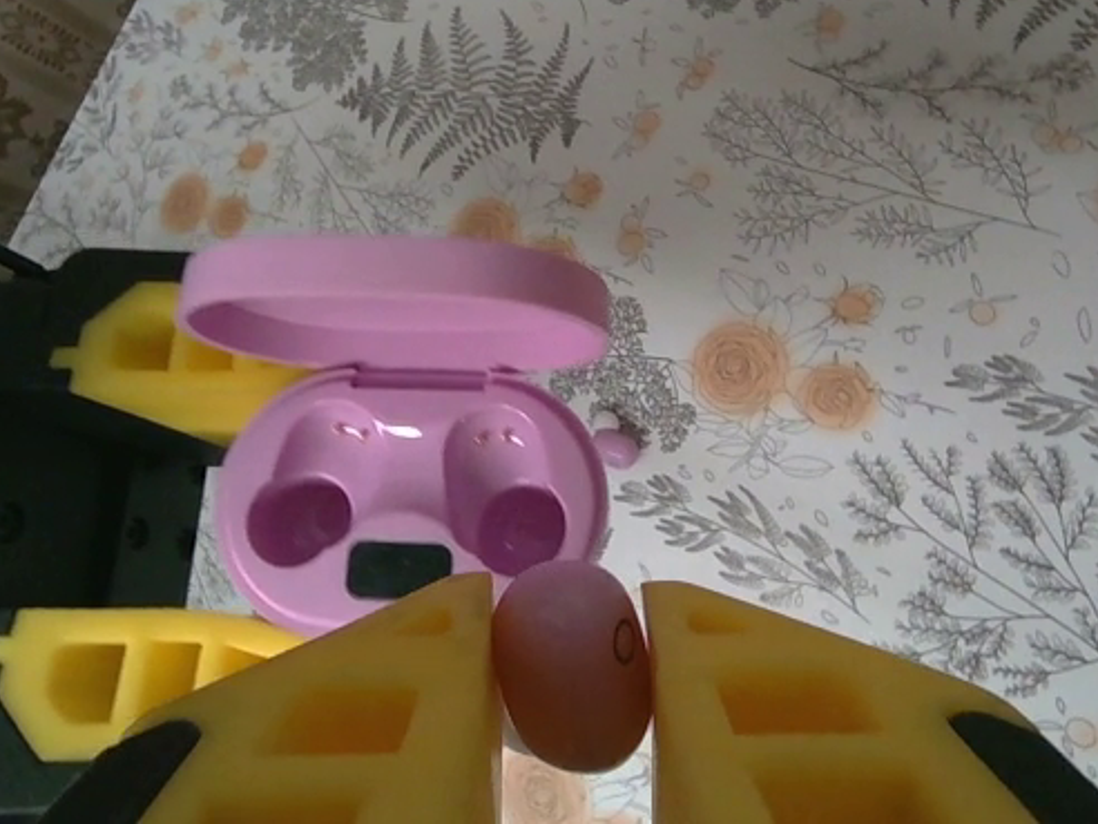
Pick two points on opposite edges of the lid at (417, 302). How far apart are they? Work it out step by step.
Real size ≈ 5.5 cm
Edges: (179, 298), (608, 306)
Size in the image = sqrt((608 - 179)^2 + (306 - 298)^2) = 429 px
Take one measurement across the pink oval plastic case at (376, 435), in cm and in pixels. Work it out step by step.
Real size ≈ 5.4 cm
Edges: (239, 435), (590, 435)
Size in the image = 590 - 239 = 351 px
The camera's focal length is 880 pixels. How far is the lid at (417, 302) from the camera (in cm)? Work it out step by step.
Depth = focal length * real size / size in the image = 880 * 5.5 / 429 = 11.3 cm
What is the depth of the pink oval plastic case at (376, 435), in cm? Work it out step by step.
Depth = focal length * real size / size in the image = 880 * 5.4 / 351 = 13.5 cm
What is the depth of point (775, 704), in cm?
7.2
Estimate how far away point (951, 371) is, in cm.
33.7
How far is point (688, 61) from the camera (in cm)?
42.1
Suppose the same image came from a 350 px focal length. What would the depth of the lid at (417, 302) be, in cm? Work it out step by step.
Depth = focal length * real size / size in the image = 350 * 5.5 / 429 = 4.5 cm
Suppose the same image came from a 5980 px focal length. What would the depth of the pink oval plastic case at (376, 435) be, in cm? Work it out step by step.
Depth = focal length * real size / size in the image = 5980 * 5.4 / 351 = 92.0 cm
